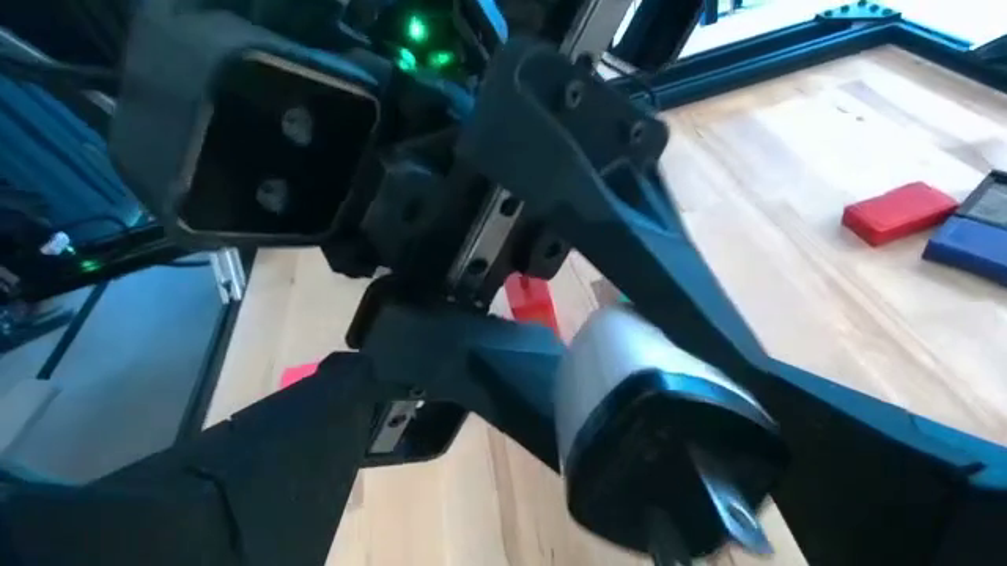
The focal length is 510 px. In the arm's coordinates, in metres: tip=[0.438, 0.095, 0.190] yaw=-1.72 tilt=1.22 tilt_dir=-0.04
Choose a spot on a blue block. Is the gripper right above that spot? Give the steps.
Blue block: at (966, 246)
Going straight down, the gripper lands at: (563, 368)
Error right in the image ≈ 0.239 m
Error up in the image ≈ 0.192 m
Image right, in the arm's axes = (cos(yaw), sin(yaw)) = (cos(-1.72), sin(-1.72)) = (-0.149, -0.989)
Image up, in the arm's axes = (-sin(yaw), cos(yaw)) = (0.989, -0.149)
Move = error right * image right + error up * image up = 0.239 * (-0.149, -0.989) + 0.192 * (0.989, -0.149) = (0.154, -0.265) m
Target = tip + move = (0.438, 0.095) + (0.154, -0.265) = (0.592, -0.170) m
Distance to move = sqrt(0.154^2 + (-0.265)^2) = 0.306 m
Lined up (within 0.02 m)? 0.306 >= 0.02, so no
